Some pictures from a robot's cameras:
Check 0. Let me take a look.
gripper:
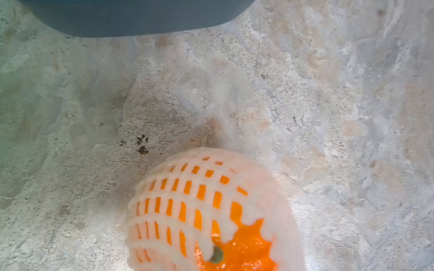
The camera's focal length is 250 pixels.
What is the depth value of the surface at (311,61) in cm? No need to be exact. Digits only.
17
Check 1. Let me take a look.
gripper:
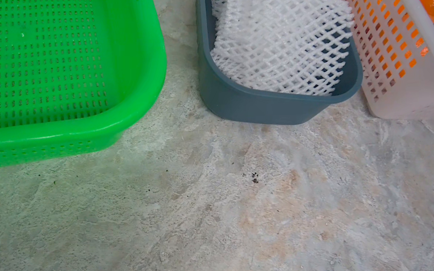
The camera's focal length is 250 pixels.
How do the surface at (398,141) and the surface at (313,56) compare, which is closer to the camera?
surface at (313,56)
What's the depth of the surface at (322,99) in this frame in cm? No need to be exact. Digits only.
25
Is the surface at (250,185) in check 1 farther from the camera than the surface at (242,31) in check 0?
yep
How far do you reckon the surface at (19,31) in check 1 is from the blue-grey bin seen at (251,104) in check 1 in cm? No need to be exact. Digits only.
27
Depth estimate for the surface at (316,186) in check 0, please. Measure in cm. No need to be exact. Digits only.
18
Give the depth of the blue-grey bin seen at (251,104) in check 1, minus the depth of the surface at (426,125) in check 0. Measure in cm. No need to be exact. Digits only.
6
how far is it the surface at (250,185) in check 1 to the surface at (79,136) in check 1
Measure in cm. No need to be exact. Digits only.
17
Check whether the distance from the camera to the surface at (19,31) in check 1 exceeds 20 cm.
yep
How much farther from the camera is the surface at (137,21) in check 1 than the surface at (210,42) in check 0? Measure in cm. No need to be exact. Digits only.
4
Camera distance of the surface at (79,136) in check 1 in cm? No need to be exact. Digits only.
14
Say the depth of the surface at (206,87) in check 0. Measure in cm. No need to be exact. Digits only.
15
